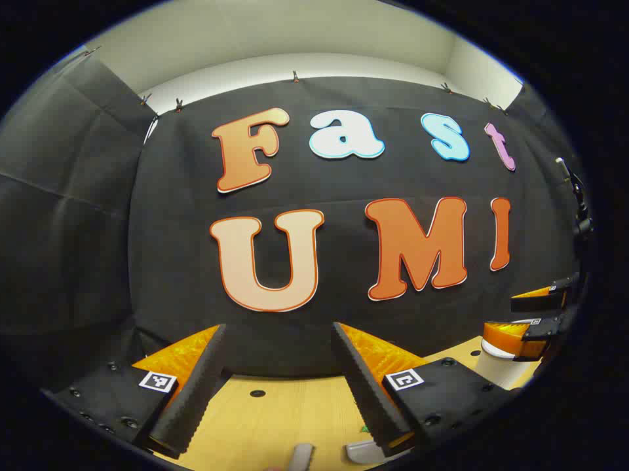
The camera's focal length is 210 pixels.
### Depth estimate for the spot at [166, 341], please.
A: 0.46 metres B: 1.01 metres
A

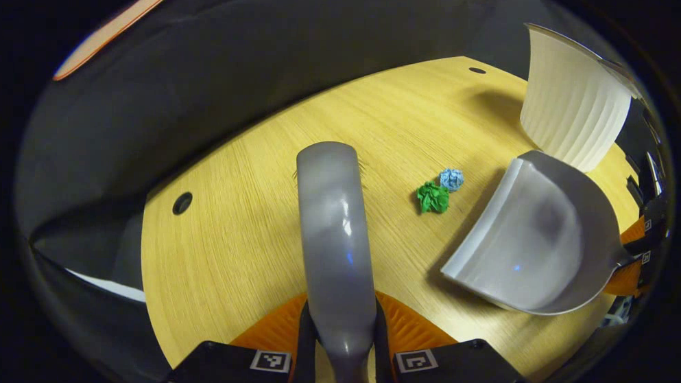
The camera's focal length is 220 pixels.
### Depth estimate for the spot at [214, 125], please.
A: 0.18 metres B: 0.32 metres C: 0.57 metres
B

